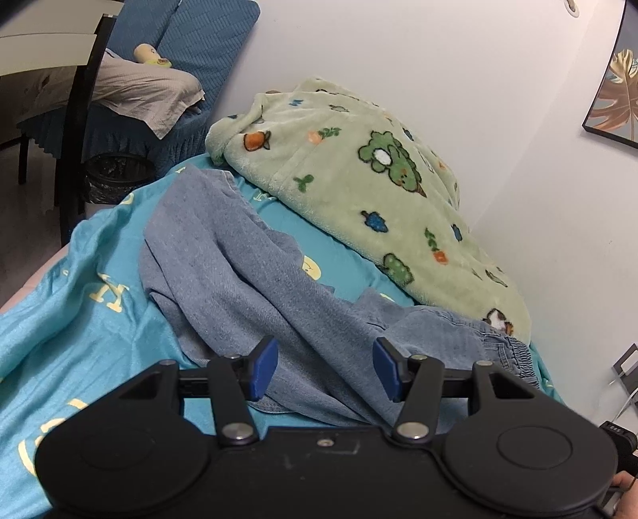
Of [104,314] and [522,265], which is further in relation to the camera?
[522,265]

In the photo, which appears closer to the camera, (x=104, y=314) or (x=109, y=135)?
(x=104, y=314)

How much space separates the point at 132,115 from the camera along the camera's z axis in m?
0.570

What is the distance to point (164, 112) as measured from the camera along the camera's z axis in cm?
58.6

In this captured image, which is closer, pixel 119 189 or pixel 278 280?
pixel 278 280

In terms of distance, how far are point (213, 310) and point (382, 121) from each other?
0.684m

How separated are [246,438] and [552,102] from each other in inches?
60.57

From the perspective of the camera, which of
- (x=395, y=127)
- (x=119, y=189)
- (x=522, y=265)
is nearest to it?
(x=119, y=189)

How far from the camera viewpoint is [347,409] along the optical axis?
236mm

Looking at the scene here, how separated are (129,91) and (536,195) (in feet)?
4.524

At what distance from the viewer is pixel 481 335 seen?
46.2 cm

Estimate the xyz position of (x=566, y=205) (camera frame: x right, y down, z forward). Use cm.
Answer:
(81.6, -23.4, 74.0)

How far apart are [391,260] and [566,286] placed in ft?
2.001

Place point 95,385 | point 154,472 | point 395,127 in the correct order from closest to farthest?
point 154,472 → point 95,385 → point 395,127

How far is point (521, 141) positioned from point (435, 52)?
21.21 inches

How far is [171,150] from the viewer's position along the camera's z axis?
71.9 centimetres

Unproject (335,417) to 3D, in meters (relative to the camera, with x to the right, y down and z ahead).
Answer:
(0.009, 0.126, 0.240)

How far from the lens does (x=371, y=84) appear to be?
36.96 inches

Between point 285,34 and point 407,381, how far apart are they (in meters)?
1.199

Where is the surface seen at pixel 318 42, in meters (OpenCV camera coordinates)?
(-0.028, -0.853, 0.854)

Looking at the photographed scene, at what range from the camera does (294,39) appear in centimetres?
84.6

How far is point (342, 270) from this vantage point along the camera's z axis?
0.478 m

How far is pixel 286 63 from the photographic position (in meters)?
0.901
